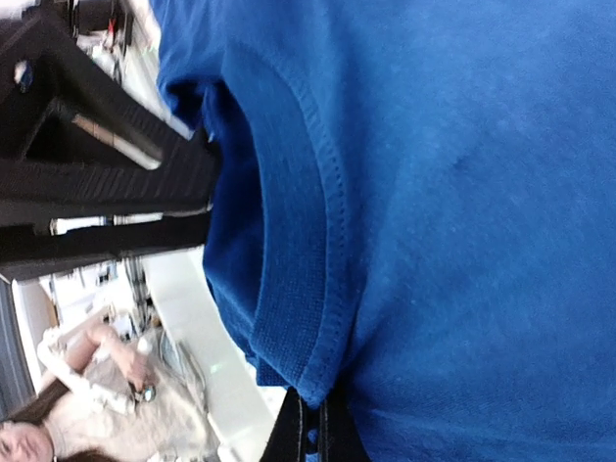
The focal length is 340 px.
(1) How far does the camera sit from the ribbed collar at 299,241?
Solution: 3.6 inches.
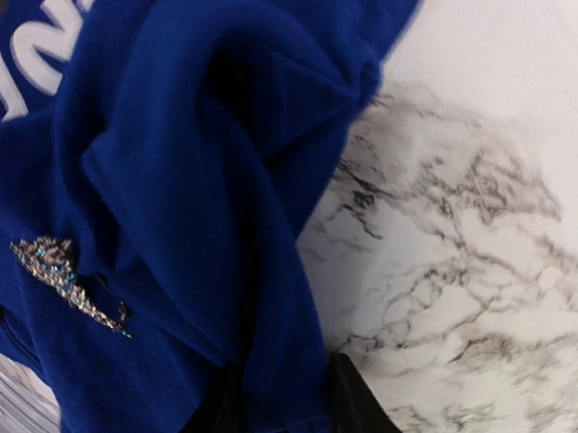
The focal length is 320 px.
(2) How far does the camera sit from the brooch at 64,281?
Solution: 3.7 inches.
